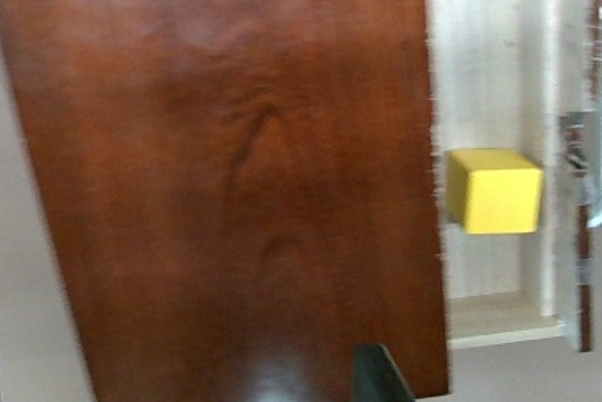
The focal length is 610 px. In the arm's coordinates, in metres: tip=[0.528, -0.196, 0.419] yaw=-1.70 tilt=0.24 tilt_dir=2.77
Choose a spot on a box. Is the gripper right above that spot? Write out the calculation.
Box: at (226, 155)
Going straight down, the gripper lands at: (218, 117)
Error right in the image ≈ 0.005 m
Error up in the image ≈ -0.025 m
Image right, in the arm's axes = (cos(yaw), sin(yaw)) = (cos(-1.70), sin(-1.70)) = (-0.129, -0.992)
Image up, in the arm's axes = (-sin(yaw), cos(yaw)) = (0.992, -0.129)
Move = error right · image right + error up · image up = 0.005 · (-0.129, -0.992) + (-0.025) · (0.992, -0.129) = (-0.025, -0.002) m
Goal = tip + move = (0.528, -0.196) + (-0.025, -0.002) = (0.503, -0.198) m
Length of the move = √((-0.025)² + (-0.002)²) = 0.025 m
Lined up (within 0.02 m)? 0.025 ≥ 0.02, so no
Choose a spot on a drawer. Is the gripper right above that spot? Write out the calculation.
Drawer: at (498, 13)
Going straight down, the gripper lands at: (218, 117)
Error right in the image ≈ 0.200 m
Error up in the image ≈ 0.047 m
Image right, in the arm's axes = (cos(yaw), sin(yaw)) = (cos(-1.70), sin(-1.70)) = (-0.129, -0.992)
Image up, in the arm's axes = (-sin(yaw), cos(yaw)) = (0.992, -0.129)
Move = error right · image right + error up · image up = 0.200 · (-0.129, -0.992) + 0.047 · (0.992, -0.129) = (0.021, -0.204) m
Goal = tip + move = (0.528, -0.196) + (0.021, -0.204) = (0.549, -0.400) m
Length of the move = √(0.021² + (-0.204)²) = 0.205 m
Lined up (within 0.02 m)? 0.205 ≥ 0.02, so no
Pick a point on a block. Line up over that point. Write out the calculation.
Block: at (495, 190)
Going straight down, the gripper lands at: (218, 117)
Error right in the image ≈ 0.191 m
Error up in the image ≈ -0.068 m
Image right, in the arm's axes = (cos(yaw), sin(yaw)) = (cos(-1.70), sin(-1.70)) = (-0.129, -0.992)
Image up, in the arm's axes = (-sin(yaw), cos(yaw)) = (0.992, -0.129)
Move = error right · image right + error up · image up = 0.191 · (-0.129, -0.992) + (-0.068) · (0.992, -0.129) = (-0.092, -0.181) m
Goal = tip + move = (0.528, -0.196) + (-0.092, -0.181) = (0.436, -0.377) m
Length of the move = √((-0.092)² + (-0.181)²) = 0.203 m
Lined up before the move (within 0.02 m)? 0.203 ≥ 0.02, so no
